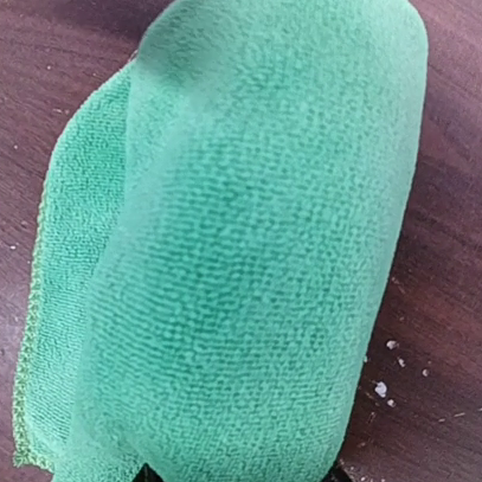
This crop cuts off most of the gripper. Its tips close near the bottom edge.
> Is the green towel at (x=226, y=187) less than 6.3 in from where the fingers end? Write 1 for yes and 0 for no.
1
